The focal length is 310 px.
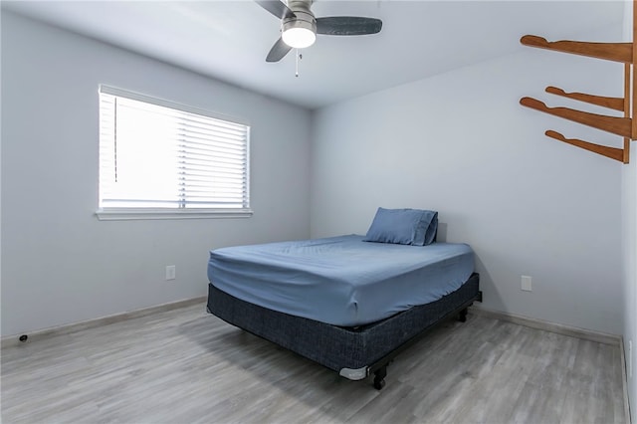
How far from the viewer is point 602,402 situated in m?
1.63

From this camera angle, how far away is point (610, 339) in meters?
2.31

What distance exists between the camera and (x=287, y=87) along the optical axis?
3607 millimetres

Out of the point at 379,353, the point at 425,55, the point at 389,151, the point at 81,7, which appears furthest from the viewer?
the point at 389,151

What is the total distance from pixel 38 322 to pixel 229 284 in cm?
151

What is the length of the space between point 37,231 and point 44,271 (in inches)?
12.1

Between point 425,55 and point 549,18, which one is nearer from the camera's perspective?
point 549,18

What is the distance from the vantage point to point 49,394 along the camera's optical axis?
5.47 feet

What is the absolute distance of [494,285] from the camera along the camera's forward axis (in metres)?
2.88

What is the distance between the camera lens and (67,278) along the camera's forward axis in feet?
8.16

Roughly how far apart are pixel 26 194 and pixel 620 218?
4413mm

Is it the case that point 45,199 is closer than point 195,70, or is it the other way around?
point 45,199

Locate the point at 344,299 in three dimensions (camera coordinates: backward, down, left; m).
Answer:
(-1.57, 0.44, -0.13)

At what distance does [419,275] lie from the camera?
2027 millimetres

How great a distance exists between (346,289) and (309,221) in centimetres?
299

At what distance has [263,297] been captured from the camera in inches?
78.9

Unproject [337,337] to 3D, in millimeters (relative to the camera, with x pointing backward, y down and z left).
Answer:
(-1608, 650, -100)

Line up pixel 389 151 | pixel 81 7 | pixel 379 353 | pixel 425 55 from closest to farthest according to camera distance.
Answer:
pixel 379 353
pixel 81 7
pixel 425 55
pixel 389 151

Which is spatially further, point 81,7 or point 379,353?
point 81,7

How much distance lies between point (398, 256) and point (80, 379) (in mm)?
2134

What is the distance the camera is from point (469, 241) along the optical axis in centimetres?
305

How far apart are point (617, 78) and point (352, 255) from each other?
2.37 metres

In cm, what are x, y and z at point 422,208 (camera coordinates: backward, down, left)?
(-338, -4, -113)
